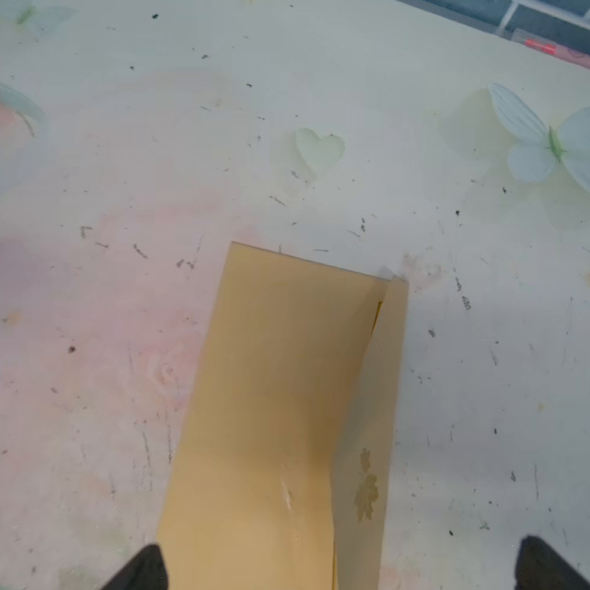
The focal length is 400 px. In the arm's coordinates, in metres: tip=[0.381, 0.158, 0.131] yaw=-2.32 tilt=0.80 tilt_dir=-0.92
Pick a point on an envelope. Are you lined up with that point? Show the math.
Envelope: pixel (275, 378)
Spot straight below the gripper: (291, 514)
Offset right in the picture ≈ -0.010 m
Offset up in the picture ≈ 0.065 m
Picture right, in the arm's axes = (cos(yaw), sin(yaw)) = (cos(-2.32), sin(-2.32)) = (-0.681, -0.732)
Picture up, in the arm's axes = (-sin(yaw), cos(yaw)) = (0.732, -0.681)
Move = offset right × picture right + offset up × picture up = -0.010 × (-0.681, -0.732) + 0.065 × (0.732, -0.681) = (0.054, -0.037) m
Target = tip + move = (0.381, 0.158) + (0.054, -0.037) = (0.435, 0.121) m
Length of the move = √(0.054² + (-0.037)²) = 0.065 m
Lined up (within 0.02 m)? 0.065 ≥ 0.02, so no
